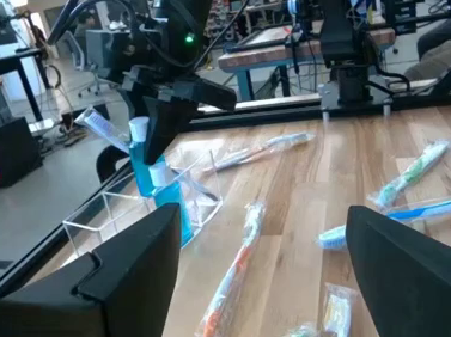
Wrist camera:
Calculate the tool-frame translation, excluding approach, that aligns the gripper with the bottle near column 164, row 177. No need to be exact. Left 9 cm; down 10 cm.
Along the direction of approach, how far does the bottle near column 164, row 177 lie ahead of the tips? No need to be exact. Approximately 29 cm.
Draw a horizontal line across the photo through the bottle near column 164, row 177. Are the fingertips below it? Yes.
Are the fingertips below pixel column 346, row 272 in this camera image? No.
